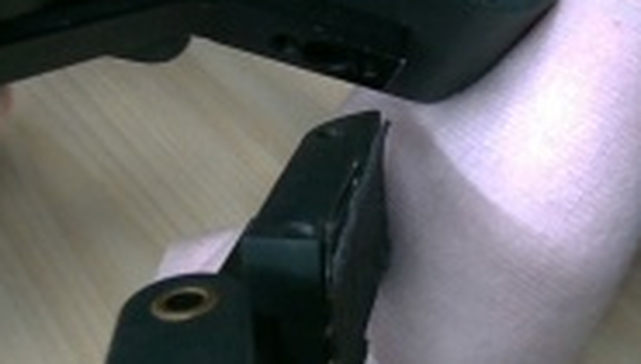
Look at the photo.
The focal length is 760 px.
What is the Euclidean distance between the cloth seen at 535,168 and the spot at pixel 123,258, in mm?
102 millimetres

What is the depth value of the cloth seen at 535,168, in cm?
8.1 centimetres

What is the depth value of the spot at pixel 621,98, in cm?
8.0 centimetres

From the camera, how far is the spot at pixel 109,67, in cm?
17.7 centimetres

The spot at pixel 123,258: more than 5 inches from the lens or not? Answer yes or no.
Yes

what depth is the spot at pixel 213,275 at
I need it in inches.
2.8 inches

